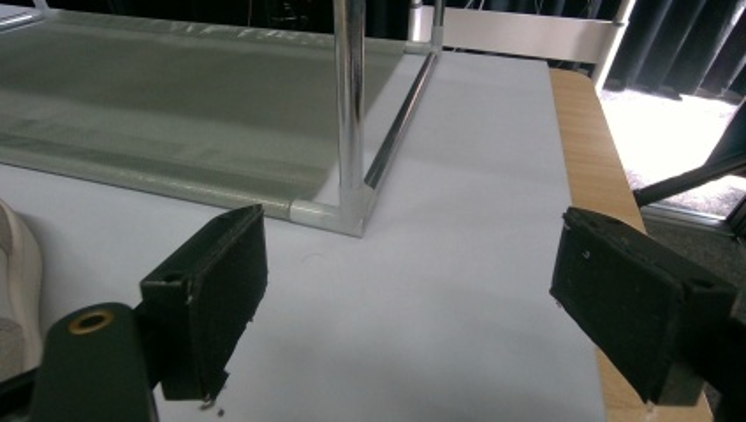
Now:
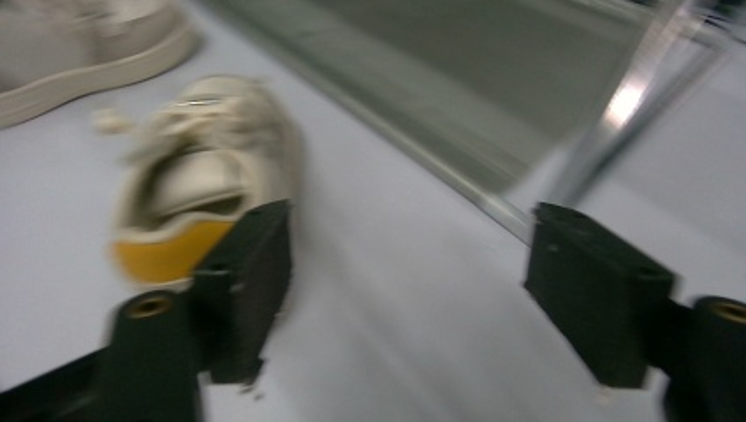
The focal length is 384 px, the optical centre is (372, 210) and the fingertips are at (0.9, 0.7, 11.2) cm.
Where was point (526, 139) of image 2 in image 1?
[312, 148]
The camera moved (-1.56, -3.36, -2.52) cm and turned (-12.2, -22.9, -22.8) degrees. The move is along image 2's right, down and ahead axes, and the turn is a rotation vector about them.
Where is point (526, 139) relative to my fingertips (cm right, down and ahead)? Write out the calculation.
Same point in image 1: (312, 148)
Lens distortion: small
Without the rotation = (312, 148) rotated by (12.2, 22.9, 22.8) degrees = (515, 69)
Shift in y = 69 − 139 = -70 px
Pixels from centre = 69 − 210 = -141 px
Depth = (focal length × move down − pixels from centre × move ahead) ÷ shift = (384 × (-3.36) − (-141) × (-2.52)) ÷ (-70) = (-1290.24 − 355.32) ÷ (-70) = -1645.56 ÷ (-70) = 23.5 cm
Right of the camera = (x − centre x) × depth ÷ focal length = (526 − 372) × 23.5 ÷ 384 = 9.4 cm
Down from the camera = (y − centre y) × depth ÷ focal length = (139 − 210) × 23.5 ÷ 384 = -4.3 cm
Offset = (right, down, depth) − fingertips = (9.4, -4.3, 23.5) − (0.9, 0.7, 11.2) = (8.5, -5.0, 12.3) cm
Would closing now pinch that exact spot? no
